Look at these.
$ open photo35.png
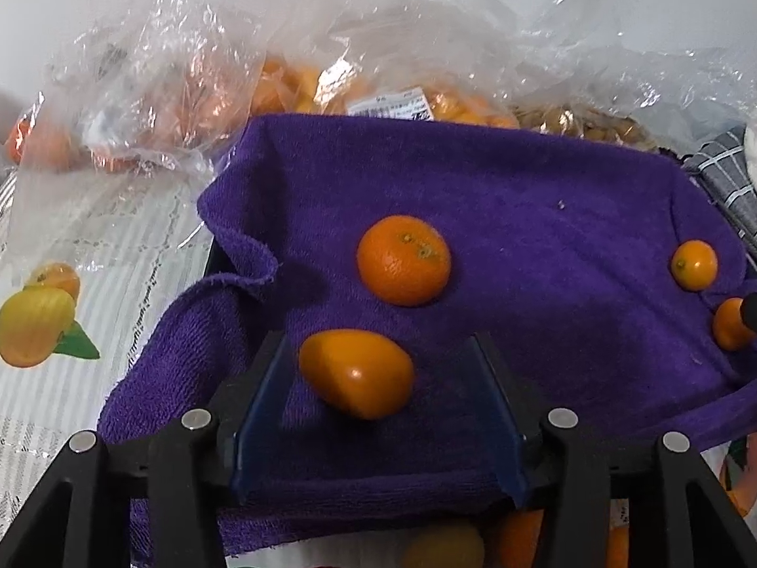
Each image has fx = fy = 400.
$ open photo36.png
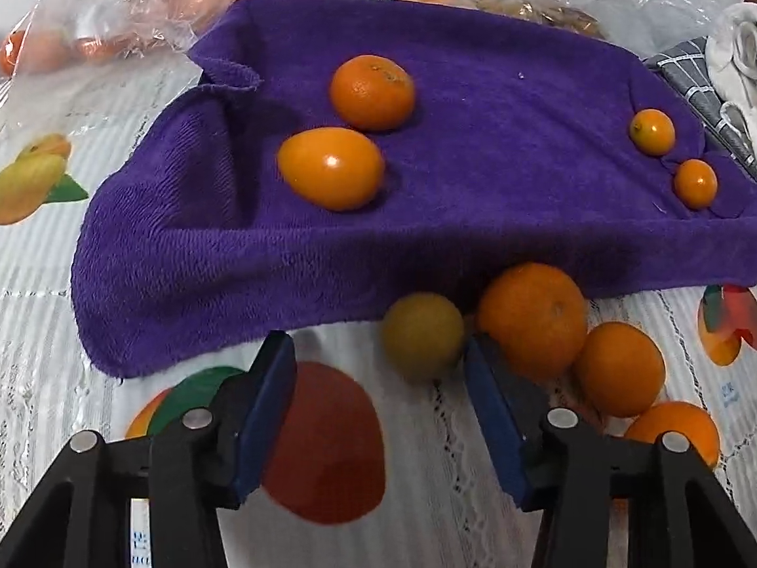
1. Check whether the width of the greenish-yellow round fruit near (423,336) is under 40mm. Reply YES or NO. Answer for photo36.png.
YES
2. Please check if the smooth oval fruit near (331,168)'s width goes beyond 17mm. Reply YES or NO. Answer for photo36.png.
YES
